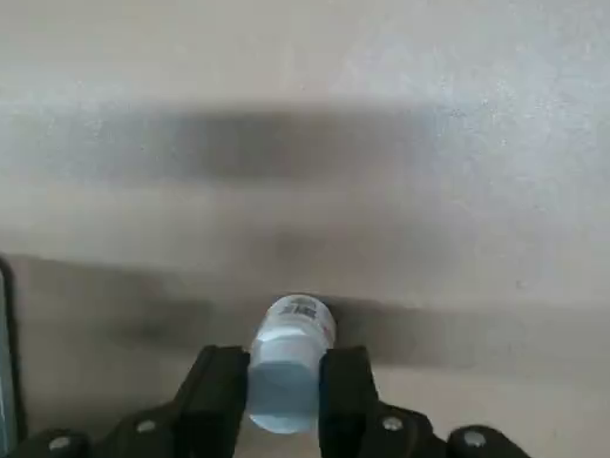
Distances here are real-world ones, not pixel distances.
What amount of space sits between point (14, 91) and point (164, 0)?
3.15 inches

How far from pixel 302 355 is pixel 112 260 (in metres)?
0.116

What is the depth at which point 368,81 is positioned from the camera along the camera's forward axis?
178 mm

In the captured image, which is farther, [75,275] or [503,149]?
[75,275]

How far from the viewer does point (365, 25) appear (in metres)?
0.174

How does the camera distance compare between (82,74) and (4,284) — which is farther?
(4,284)

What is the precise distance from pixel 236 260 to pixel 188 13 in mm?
104

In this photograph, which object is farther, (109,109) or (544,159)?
(109,109)

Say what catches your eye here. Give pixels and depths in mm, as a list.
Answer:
- small white medicine bottle [289, 341]: 146 mm

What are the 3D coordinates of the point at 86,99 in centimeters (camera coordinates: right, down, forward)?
(-9.4, -5.6, 19.6)

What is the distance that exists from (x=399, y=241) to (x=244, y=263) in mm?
68

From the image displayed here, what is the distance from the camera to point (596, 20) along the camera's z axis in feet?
0.530

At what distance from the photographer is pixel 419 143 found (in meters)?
0.180

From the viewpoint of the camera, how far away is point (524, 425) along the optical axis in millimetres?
199

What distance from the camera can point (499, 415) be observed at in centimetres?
20.0

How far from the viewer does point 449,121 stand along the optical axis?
176 mm

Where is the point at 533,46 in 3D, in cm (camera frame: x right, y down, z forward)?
(8.5, -6.8, 16.6)

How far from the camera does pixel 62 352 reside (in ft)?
0.742
